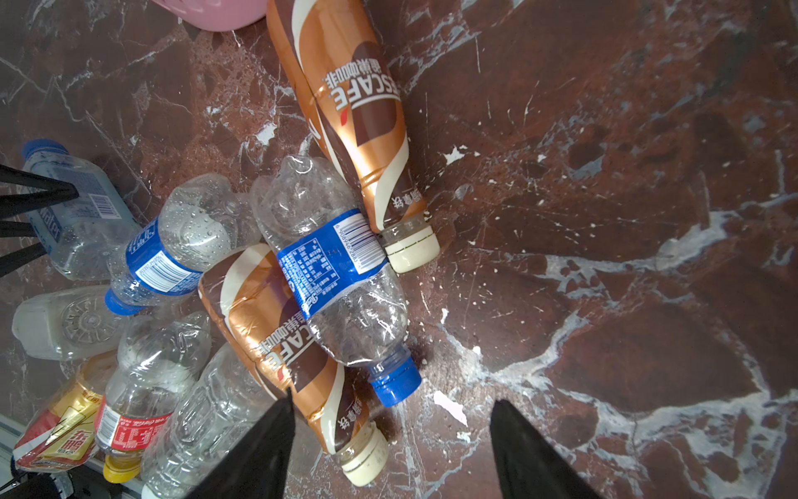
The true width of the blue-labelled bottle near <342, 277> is 2 inches.
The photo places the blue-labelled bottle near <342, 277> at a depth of 7 inches.
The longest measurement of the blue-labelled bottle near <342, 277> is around 6 inches.
